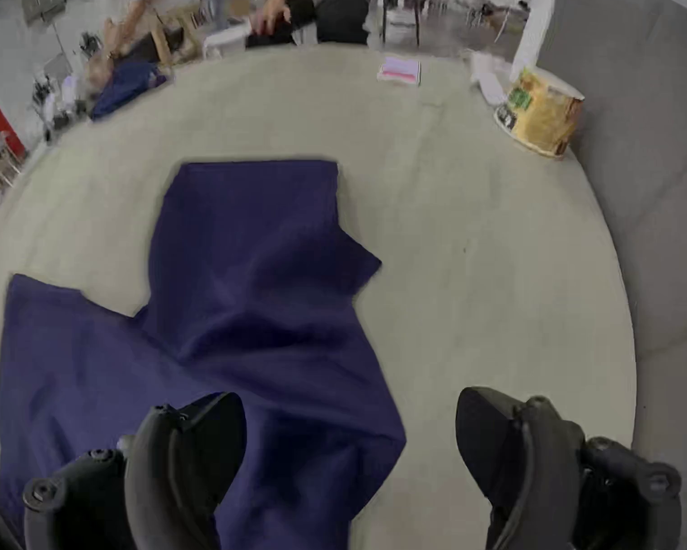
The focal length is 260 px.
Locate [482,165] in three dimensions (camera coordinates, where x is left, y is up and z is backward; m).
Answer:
(-0.157, 0.125, -0.248)

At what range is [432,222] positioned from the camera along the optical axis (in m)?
0.210

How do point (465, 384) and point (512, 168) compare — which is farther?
point (512, 168)

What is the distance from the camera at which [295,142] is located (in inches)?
10.13

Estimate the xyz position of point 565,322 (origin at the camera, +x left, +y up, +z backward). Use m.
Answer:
(-0.196, -0.042, -0.169)

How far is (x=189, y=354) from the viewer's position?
0.491ft

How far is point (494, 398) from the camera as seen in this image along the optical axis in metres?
0.074

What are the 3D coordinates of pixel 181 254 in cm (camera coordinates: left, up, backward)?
(13.0, 1.6, -18.0)

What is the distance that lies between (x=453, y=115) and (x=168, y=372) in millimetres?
431

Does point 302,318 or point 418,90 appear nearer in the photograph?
point 302,318

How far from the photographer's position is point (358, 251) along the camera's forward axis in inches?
7.64

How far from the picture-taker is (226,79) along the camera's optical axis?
365mm

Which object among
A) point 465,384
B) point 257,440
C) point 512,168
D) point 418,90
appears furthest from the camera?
point 418,90

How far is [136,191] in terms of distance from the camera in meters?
0.233

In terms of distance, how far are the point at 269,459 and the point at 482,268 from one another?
0.681ft

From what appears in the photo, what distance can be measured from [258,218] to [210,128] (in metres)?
0.208

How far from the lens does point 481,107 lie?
1.044 ft

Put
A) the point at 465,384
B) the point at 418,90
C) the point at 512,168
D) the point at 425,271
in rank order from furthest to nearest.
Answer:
the point at 418,90 → the point at 512,168 → the point at 425,271 → the point at 465,384

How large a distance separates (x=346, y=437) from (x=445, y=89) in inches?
19.37

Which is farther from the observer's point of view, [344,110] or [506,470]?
[344,110]

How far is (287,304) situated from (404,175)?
0.164 meters

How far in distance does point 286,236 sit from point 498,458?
6.88 inches

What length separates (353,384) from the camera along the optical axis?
5.99 inches
